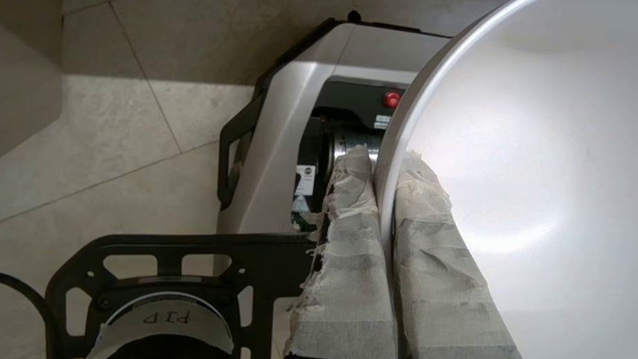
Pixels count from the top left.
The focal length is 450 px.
How far does the surface at x=260, y=223 sit from the surface at x=291, y=155 in centimeters? Use a full sentence.
Answer: The actual distance between the surface at x=291, y=155 and the surface at x=260, y=223 is close to 14.0 centimeters.
Work out how far the surface at x=49, y=113 is from the camera's viewpoint. I need it in centimeters. Use a full sentence.
Answer: From the lens, the surface at x=49, y=113 is about 85.1 centimeters away.
closer to camera: the surface at x=249, y=185 or the surface at x=419, y=7? Use a full sentence.
Answer: For the surface at x=249, y=185 versus the surface at x=419, y=7, closer to the camera is the surface at x=249, y=185.
Estimate the true distance between the surface at x=108, y=99 and the surface at x=49, y=113. I need it in centimeters. Use a full sentence.
Answer: The 3D distance between the surface at x=108, y=99 and the surface at x=49, y=113 comes to 13.9 centimeters.
When you look at this picture and think about how far things are from the camera, which would you say is nearer, the surface at x=82, y=117 or the surface at x=291, y=155? Use a full sentence.
Answer: Of the surface at x=82, y=117 and the surface at x=291, y=155, the lower depth value goes to the surface at x=291, y=155.
